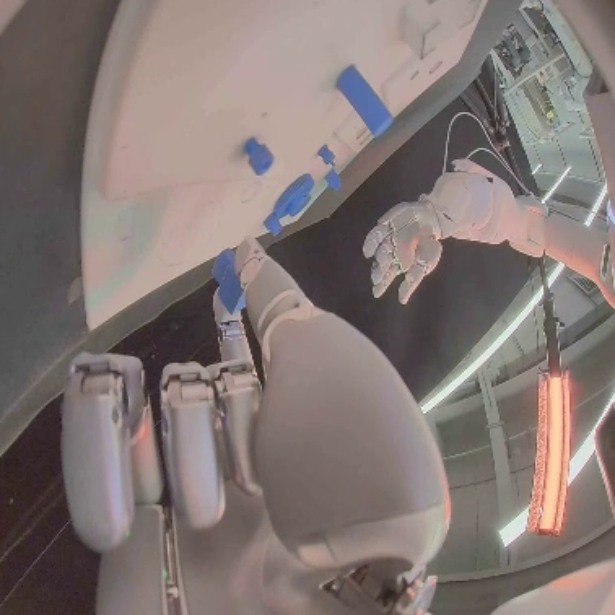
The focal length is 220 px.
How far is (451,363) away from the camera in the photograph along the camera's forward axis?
1261mm

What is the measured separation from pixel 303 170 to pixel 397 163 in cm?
67.1

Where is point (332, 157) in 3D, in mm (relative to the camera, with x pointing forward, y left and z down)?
(228, -30, -135)

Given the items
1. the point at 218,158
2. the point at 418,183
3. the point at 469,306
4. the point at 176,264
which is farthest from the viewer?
the point at 469,306

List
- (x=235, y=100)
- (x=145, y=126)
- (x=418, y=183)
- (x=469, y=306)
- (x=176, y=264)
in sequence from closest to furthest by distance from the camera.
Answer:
(x=145, y=126) → (x=235, y=100) → (x=176, y=264) → (x=418, y=183) → (x=469, y=306)

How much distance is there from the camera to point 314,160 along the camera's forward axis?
0.239 m

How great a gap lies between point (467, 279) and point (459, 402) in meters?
2.289

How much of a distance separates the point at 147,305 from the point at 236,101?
19.4 cm

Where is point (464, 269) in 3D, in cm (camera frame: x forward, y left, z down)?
(110.1, -90.8, -19.7)

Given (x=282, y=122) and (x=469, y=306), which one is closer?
(x=282, y=122)

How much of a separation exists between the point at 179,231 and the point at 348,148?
251 mm

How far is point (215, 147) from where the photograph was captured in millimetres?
89

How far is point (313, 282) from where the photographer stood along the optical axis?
1133 millimetres

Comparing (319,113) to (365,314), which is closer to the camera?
(319,113)

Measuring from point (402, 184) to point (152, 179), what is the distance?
0.870 m

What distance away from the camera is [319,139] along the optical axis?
19.0cm

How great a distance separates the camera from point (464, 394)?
2.649 m

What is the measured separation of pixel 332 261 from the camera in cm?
110.8

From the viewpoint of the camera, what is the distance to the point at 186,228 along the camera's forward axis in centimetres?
14.7

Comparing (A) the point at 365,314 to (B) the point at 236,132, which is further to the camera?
(A) the point at 365,314

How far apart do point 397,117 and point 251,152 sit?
1.118 feet

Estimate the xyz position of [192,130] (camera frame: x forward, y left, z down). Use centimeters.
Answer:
(7.0, 4.3, -5.7)

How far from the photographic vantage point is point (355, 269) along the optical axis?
1.139 m
